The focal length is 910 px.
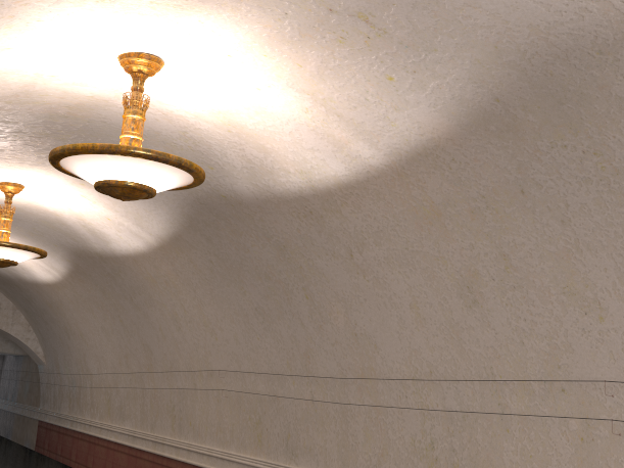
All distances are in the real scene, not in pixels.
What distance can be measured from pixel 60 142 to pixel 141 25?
3138 millimetres

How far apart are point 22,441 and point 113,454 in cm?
751

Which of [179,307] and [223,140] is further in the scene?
[179,307]

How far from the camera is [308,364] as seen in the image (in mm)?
8847

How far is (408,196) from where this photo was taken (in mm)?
6319

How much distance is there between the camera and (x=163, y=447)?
12628 millimetres

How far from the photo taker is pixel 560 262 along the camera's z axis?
555 cm

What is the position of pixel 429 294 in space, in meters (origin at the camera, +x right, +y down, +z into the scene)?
(0.88, 0.45, 6.81)

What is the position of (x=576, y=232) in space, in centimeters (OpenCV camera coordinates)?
(153, -1, 533)

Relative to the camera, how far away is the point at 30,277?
16064 mm

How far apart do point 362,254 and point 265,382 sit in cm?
305

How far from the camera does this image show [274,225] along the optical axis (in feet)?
26.4

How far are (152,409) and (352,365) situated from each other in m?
5.94

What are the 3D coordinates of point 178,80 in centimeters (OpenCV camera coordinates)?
(-93, -107, 627)

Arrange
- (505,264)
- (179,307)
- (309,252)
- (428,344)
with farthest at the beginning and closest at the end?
(179,307) > (309,252) > (428,344) > (505,264)

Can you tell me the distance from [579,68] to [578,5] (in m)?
0.42

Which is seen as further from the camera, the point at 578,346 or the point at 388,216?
the point at 388,216

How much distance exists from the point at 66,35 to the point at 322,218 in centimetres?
270

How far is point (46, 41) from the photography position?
217 inches

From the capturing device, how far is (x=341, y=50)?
5.27 m

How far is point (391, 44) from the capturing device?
5029 mm

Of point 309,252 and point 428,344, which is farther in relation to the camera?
point 309,252

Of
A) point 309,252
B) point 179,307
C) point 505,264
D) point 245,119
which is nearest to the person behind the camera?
point 505,264
